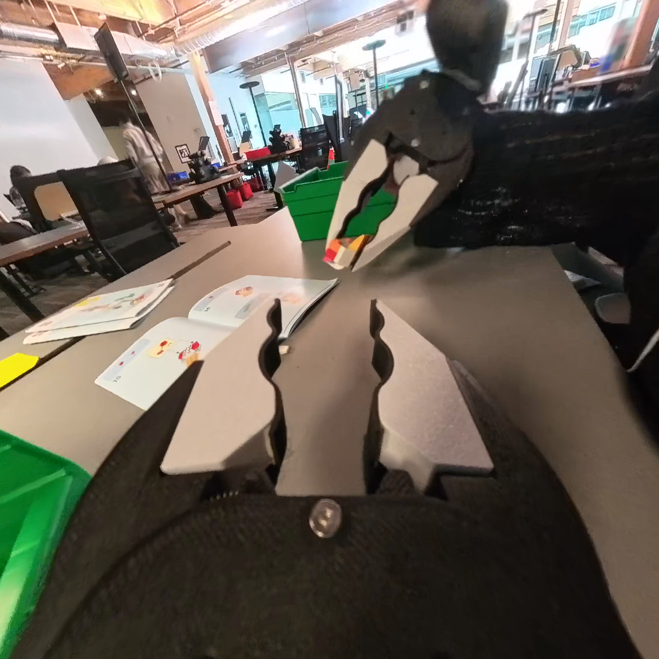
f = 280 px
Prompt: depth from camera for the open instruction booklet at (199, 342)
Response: 294 mm.

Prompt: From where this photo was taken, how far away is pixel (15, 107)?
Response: 4710 mm.

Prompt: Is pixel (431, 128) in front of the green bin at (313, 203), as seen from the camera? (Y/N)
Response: Y.

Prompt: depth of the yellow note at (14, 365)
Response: 359 mm.

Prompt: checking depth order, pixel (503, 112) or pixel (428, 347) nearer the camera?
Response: Pixel (428, 347).

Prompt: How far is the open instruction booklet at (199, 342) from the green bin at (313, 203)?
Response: 323 mm.

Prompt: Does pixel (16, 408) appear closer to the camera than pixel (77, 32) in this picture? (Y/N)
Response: Y.

